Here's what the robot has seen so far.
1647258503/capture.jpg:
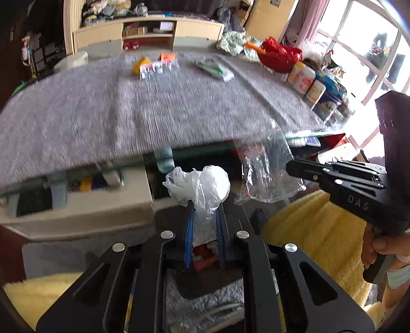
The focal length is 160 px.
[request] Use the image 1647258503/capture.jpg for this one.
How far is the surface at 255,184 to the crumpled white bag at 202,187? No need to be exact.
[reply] 0.10 m
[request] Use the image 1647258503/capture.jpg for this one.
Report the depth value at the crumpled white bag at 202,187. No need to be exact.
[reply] 0.11 m
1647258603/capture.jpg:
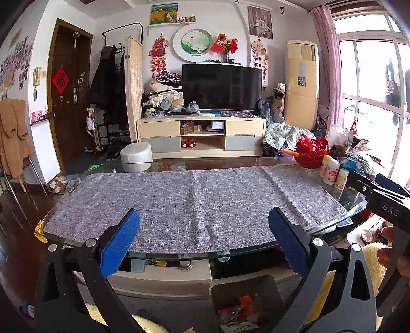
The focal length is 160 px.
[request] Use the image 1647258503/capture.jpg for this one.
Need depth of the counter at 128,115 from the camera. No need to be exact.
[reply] 0.21 m
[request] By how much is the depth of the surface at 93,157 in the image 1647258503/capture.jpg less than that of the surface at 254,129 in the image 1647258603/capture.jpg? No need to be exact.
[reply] 1.57 m
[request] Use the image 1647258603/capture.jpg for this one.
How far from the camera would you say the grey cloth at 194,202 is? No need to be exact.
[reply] 0.46 m
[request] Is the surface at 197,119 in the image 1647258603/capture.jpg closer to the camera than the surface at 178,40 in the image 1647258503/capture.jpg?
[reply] No
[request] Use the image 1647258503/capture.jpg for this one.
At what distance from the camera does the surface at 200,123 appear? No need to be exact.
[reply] 0.23 m
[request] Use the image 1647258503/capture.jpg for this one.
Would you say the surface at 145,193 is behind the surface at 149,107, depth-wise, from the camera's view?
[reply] Yes
